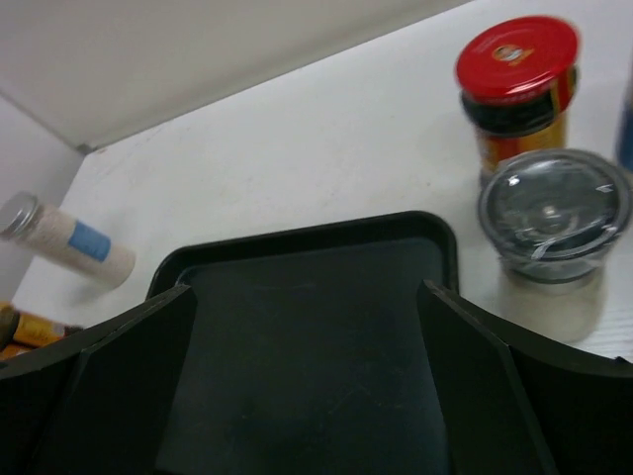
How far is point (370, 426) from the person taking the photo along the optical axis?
0.942 ft

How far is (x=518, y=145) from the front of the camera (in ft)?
0.811

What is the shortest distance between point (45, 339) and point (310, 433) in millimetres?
313

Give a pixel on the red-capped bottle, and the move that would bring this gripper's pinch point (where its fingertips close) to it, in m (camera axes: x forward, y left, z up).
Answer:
(516, 84), offset (0.065, -0.115, 0.106)

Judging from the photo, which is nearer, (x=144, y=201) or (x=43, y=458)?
(x=43, y=458)

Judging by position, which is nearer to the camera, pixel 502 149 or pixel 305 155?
pixel 502 149

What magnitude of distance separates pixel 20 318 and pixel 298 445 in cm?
32.4

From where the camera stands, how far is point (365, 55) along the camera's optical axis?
521 millimetres

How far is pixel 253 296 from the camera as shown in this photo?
1.320ft

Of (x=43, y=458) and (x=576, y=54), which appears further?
(x=576, y=54)

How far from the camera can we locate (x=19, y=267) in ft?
2.359

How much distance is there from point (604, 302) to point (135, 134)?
0.775 meters

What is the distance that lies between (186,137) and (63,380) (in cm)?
62.3

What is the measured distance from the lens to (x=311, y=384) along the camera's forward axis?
32.5cm

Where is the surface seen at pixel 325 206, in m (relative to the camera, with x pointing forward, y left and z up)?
(0.419, -0.008, 0.037)

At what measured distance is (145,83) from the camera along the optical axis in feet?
2.211

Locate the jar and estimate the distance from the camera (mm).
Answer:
(552, 237), 167 mm

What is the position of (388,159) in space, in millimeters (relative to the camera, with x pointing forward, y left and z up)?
(411, -74, 86)

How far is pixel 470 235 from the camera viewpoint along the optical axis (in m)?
0.327
